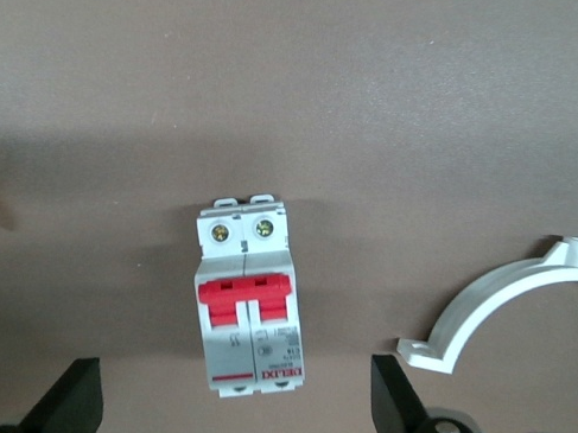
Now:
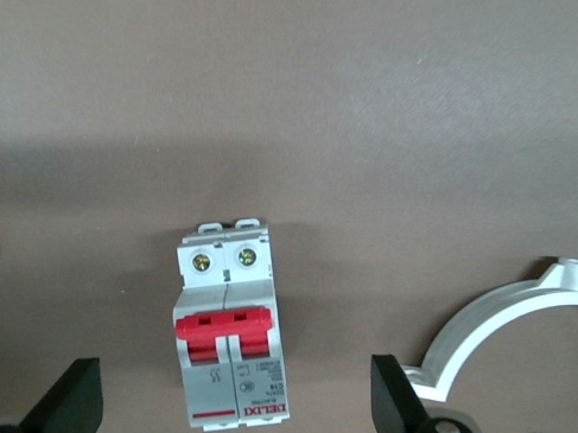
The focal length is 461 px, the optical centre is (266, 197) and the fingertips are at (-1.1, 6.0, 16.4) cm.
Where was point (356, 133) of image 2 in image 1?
[369, 112]
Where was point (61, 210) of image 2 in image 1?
[79, 185]
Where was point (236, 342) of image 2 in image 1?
[256, 307]
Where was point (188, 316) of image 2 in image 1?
[209, 281]
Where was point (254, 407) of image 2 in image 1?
[271, 370]
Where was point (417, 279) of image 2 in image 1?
[425, 256]
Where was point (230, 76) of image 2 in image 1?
[247, 54]
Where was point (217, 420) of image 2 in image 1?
[236, 383]
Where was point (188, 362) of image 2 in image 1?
[208, 326]
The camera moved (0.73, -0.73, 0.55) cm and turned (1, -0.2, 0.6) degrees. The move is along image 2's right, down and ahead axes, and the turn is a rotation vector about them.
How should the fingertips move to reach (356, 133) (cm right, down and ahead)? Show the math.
Same point in image 1: (369, 112)
Lens distortion: small
With the camera's turn undone = (369, 112) rotated by (-1, 0.2, -0.6) degrees = (370, 119)
Parallax in x = 370 - 356 = 14 px
Pixels from centre = 370 - 266 = 104 px
Depth = (focal length * move right - pixels from centre * move ahead) / parallax = (461 * 0.73 - 104 * 0.55) / 14 = (336.53 - 57.2) / 14 = 279.33 / 14 = 20.0 cm
Right of the camera = (x - centre x) * depth / focal length = (356 - 266) * 20.0 / 461 = 3.9 cm
Down from the camera = (y - centre y) * depth / focal length = (133 - 197) * 20.0 / 461 = -2.8 cm
Offset = (right, down, depth) - fingertips = (3.9, -2.8, 20.0) - (-1.1, 6.0, 16.4) = (5.0, -8.8, 3.6) cm
Between the fingers? no
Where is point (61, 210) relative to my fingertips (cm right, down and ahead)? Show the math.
Same point in image 1: (79, 185)
Lens distortion: small
With the camera's turn undone = (79, 185) rotated by (-1, 0.2, -0.6) degrees = (81, 195)
Parallax in x = 81 - 61 = 20 px
Pixels from centre = 81 - 266 = -185 px
Depth = (focal length * move right - pixels from centre * move ahead) / parallax = (461 * 0.73 - (-185) * 0.55) / 20 = (336.53 - (-101.75)) / 20 = 438.28 / 20 = 21.9 cm
Right of the camera = (x - centre x) * depth / focal length = (61 - 266) * 21.9 / 461 = -9.7 cm
Down from the camera = (y - centre y) * depth / focal length = (210 - 197) * 21.9 / 461 = 0.6 cm
Offset = (right, down, depth) - fingertips = (-9.7, 0.6, 21.9) - (-1.1, 6.0, 16.4) = (-8.6, -5.4, 5.5) cm
Between the fingers? no
